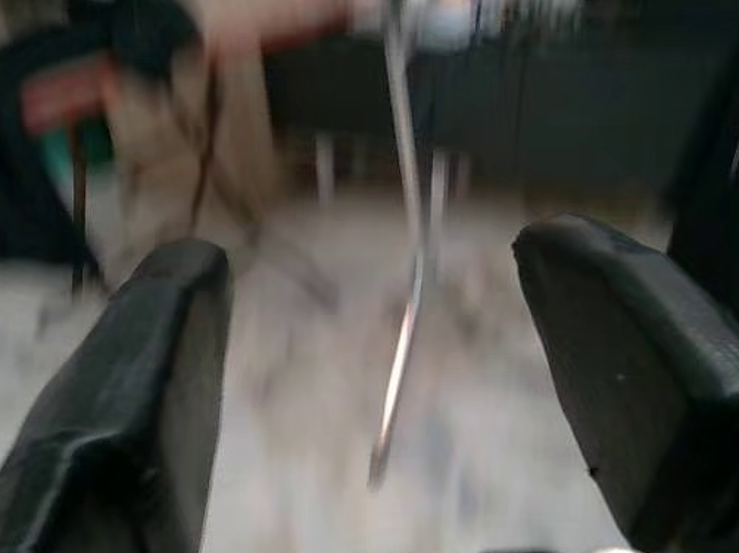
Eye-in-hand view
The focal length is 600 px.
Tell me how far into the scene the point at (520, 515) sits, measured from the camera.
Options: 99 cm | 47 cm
99 cm

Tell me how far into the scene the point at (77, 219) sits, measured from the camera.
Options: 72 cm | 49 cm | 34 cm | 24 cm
72 cm

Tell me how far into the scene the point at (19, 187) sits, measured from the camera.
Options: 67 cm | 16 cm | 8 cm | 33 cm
67 cm

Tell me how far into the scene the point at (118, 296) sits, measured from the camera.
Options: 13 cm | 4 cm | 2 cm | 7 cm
7 cm

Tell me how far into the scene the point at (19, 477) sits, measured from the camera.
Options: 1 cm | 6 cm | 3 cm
6 cm

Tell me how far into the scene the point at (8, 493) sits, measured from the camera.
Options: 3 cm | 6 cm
6 cm

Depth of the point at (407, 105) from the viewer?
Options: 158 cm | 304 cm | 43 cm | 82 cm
82 cm

